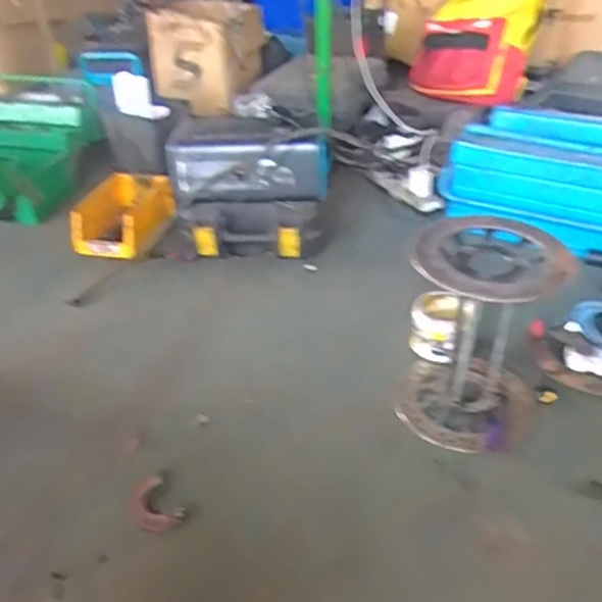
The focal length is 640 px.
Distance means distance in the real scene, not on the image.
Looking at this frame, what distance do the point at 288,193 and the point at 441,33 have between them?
811mm

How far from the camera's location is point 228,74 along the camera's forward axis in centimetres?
175.1

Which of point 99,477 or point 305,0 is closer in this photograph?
point 99,477

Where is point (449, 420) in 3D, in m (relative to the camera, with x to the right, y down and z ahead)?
(0.226, 0.182, 0.974)

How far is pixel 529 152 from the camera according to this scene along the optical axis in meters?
1.395

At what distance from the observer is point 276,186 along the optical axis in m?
1.298

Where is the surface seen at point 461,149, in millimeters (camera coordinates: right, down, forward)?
(353, -333, 1406)

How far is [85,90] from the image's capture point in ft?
5.393

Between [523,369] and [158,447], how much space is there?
0.595 meters

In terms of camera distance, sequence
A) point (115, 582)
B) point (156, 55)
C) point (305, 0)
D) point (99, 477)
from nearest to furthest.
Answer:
point (115, 582) → point (99, 477) → point (305, 0) → point (156, 55)

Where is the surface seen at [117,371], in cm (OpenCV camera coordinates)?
(-39.4, 15.3, 137.8)

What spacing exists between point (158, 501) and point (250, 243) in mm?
637

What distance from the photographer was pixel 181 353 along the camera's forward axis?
1.390 meters

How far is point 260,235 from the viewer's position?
53.89 inches

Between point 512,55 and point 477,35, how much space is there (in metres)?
0.142

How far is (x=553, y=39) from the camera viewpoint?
1.950 meters

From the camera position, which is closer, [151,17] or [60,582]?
[60,582]

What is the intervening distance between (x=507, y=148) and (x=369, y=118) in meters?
0.449

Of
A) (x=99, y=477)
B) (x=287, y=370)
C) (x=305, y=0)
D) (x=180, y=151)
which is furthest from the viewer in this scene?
(x=305, y=0)

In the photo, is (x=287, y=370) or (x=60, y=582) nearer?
(x=60, y=582)

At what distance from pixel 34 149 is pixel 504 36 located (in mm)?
1320

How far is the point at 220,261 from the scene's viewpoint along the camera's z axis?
1.383 meters

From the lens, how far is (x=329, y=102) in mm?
1636
